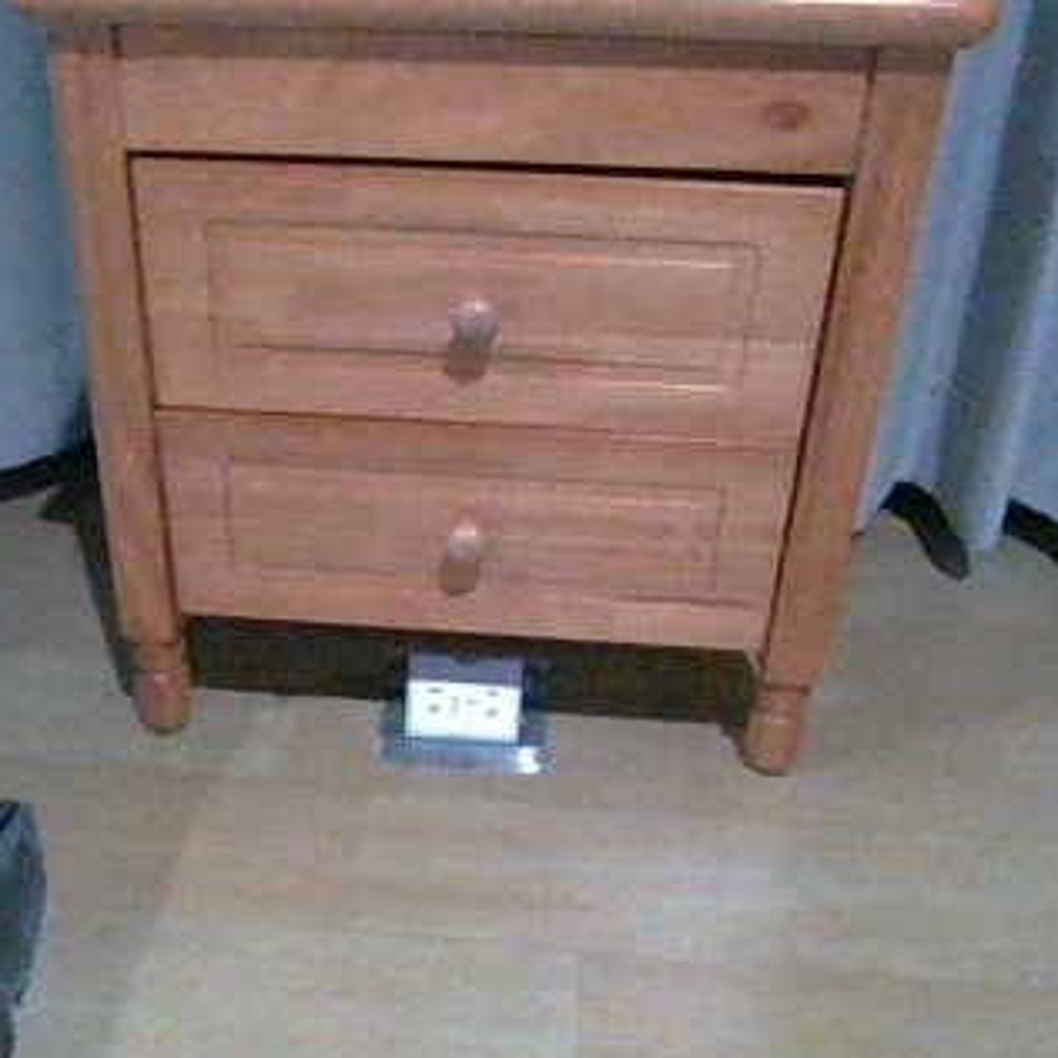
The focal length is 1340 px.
[request] In the real world, how wide is the drawer seen at x=349, y=292?
A. 3.0 cm
B. 6.4 cm
C. 28.8 cm
D. 13.6 cm
[reply] D
[request] What is the length of the drawer seen at x=349, y=292 at its widest or tallest, whichever is longer?
A. 10.6 cm
B. 19.7 cm
C. 36.4 cm
D. 67.4 cm
[reply] C
[request] Can you tell how far the nightstand is from the camera?
A. 33.6 cm
B. 70.6 cm
[reply] B
